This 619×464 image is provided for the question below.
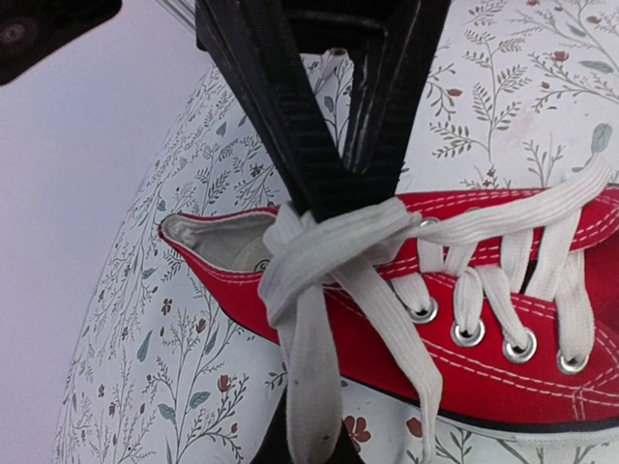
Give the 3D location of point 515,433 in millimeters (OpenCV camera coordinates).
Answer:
(62, 61, 71)

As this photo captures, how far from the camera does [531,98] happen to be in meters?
0.15

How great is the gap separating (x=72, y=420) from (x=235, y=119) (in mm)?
430

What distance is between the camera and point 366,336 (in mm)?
102

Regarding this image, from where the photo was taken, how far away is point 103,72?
43.3 cm

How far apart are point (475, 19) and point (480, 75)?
79 millimetres

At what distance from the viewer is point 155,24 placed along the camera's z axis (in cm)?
50.9

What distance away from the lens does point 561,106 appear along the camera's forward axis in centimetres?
13.6

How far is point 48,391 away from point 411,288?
0.50 meters

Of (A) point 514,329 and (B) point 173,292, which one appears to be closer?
(A) point 514,329

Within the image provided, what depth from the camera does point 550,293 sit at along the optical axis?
0.246 ft

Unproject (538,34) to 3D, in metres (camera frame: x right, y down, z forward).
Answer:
(0.162, -0.136, 0.164)

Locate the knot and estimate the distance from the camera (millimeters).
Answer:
[319, 246], 73 millimeters

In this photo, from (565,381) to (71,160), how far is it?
21.66 inches

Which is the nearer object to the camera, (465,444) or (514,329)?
(514,329)

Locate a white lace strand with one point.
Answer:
(311, 367)

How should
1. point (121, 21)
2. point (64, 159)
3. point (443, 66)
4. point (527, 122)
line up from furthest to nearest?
point (121, 21) > point (64, 159) > point (443, 66) > point (527, 122)

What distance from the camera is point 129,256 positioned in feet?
1.22

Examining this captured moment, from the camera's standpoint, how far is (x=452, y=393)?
0.265 ft
